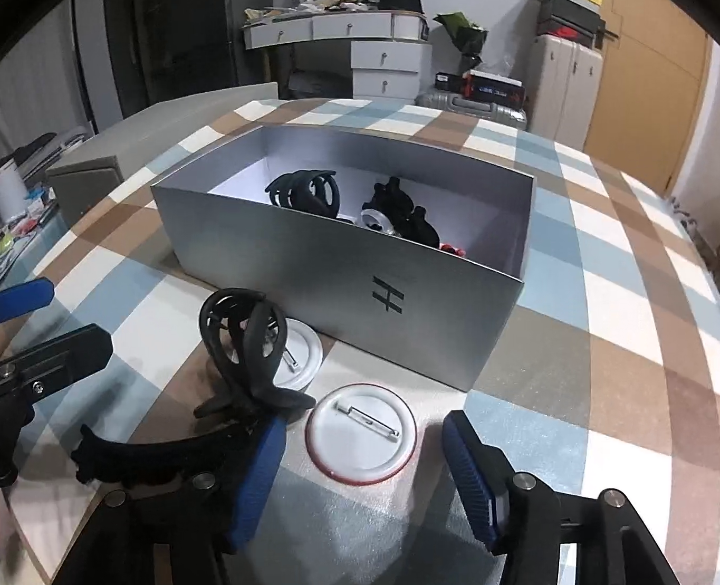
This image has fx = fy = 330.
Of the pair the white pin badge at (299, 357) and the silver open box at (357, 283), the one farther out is the white pin badge.
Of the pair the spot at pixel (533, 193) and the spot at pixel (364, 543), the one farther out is the spot at pixel (533, 193).
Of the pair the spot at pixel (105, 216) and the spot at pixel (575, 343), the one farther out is the spot at pixel (105, 216).
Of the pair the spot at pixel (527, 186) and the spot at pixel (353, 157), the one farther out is the spot at pixel (353, 157).
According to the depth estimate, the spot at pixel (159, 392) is 12.9 cm from the camera.
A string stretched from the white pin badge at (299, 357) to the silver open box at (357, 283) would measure 4.7 cm.
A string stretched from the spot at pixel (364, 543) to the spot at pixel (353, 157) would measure 19.9 cm.
